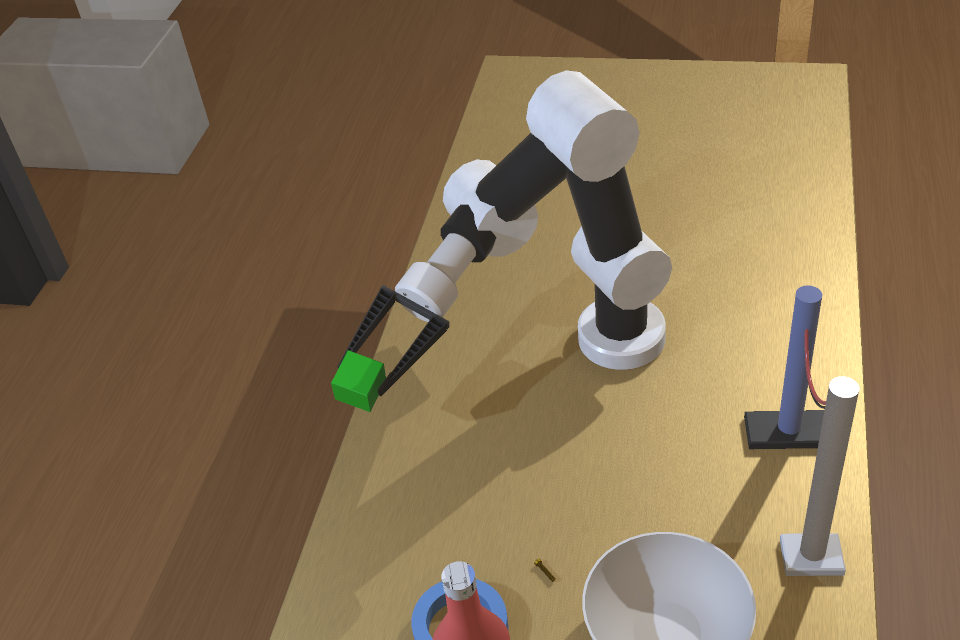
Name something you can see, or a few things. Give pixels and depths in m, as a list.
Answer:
- block [358,381]: 1.386 m

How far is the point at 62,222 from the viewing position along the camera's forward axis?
117.99 inches

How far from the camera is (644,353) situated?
5.109 feet

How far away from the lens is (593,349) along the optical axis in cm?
156.8

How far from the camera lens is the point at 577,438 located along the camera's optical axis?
1494 millimetres

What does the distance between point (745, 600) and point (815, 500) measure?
0.443 feet

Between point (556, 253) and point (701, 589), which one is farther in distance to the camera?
point (556, 253)

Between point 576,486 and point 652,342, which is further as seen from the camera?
point 652,342

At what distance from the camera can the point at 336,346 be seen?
2.56 metres

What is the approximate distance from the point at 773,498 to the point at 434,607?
17.34 inches

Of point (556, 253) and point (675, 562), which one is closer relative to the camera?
point (675, 562)

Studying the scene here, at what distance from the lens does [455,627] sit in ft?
3.41

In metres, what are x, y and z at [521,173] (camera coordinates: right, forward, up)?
(0.052, 1.402, 0.183)

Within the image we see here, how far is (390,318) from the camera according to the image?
169.7cm

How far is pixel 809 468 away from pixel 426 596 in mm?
510

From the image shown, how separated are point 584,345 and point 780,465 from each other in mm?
318

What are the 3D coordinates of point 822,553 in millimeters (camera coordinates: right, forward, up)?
(396, 1301, -270)

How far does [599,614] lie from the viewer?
4.171 ft
